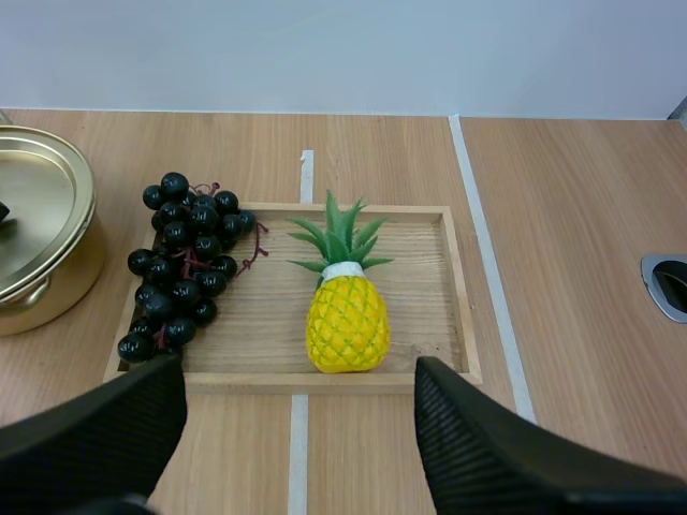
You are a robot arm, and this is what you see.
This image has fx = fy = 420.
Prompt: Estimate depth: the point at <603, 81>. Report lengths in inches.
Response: Approx. 17.4 in.

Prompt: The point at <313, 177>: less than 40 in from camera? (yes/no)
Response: Yes.

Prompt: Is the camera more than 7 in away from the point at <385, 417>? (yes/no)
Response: Yes.

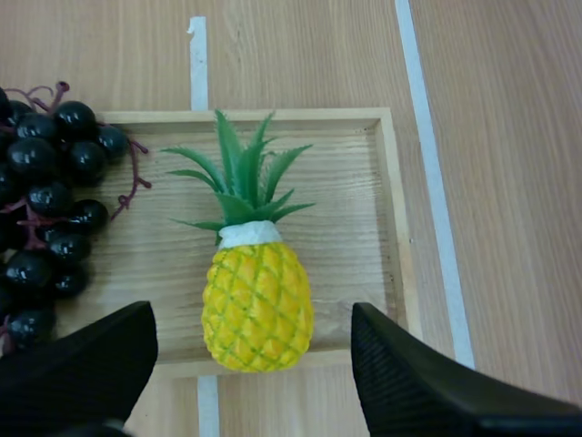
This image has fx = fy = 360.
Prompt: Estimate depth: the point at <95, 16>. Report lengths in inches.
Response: Approx. 10.3 in.

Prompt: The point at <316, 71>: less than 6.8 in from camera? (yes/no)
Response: No.

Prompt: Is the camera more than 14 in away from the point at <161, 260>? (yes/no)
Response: No.

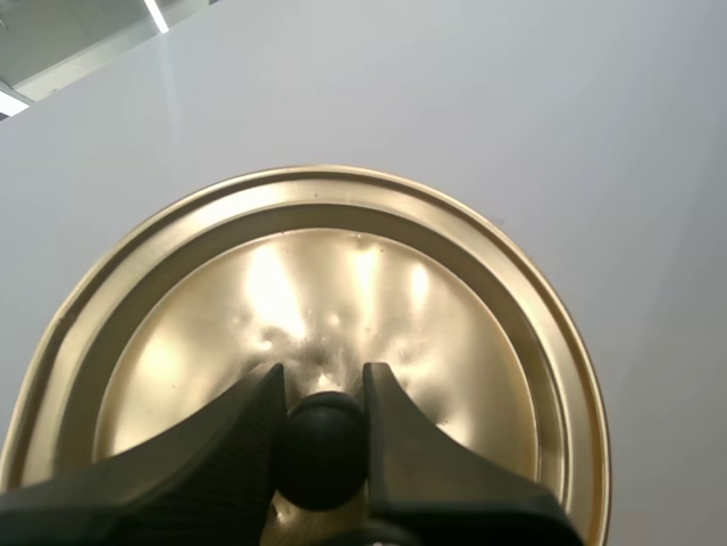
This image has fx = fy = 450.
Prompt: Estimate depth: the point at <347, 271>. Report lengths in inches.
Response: Approx. 5.7 in.

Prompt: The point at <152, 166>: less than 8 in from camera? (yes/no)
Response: No.

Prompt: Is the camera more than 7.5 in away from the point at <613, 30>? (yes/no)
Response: Yes.

